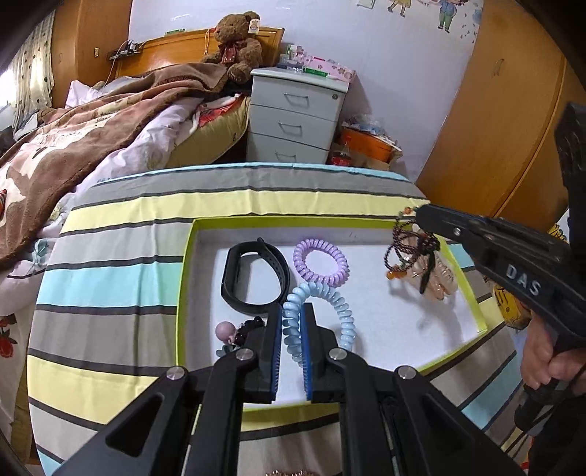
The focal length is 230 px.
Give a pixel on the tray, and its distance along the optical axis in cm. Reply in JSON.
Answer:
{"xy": [185, 278], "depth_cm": 15.1}

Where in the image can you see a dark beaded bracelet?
(408, 245)

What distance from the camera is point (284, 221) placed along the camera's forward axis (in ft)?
0.666

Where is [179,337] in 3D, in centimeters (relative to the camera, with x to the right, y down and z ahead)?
(-6.9, 5.3, 12.1)

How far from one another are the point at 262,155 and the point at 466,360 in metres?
1.058

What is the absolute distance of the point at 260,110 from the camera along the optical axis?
32.47 inches

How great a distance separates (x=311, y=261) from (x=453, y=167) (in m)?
1.058

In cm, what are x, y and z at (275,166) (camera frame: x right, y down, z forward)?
(-2.0, -12.5, 31.3)

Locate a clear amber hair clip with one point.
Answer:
(441,280)

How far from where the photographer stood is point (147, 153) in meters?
0.426

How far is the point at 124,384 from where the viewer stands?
0.365ft

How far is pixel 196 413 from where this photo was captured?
0.189 ft

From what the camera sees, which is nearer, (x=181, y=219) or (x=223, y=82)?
(x=181, y=219)

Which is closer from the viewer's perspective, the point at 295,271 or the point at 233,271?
the point at 233,271

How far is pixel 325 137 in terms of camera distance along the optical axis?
2.816 feet

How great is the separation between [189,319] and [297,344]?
0.263 ft

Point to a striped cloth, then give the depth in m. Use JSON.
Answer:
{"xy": [110, 278], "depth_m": 0.161}

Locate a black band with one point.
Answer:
(253, 278)

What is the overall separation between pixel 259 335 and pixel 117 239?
201 mm

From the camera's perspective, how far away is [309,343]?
0.085 meters

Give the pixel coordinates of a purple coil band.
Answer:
(321, 262)

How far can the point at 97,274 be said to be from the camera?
15.9cm

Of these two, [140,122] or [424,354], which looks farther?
[140,122]
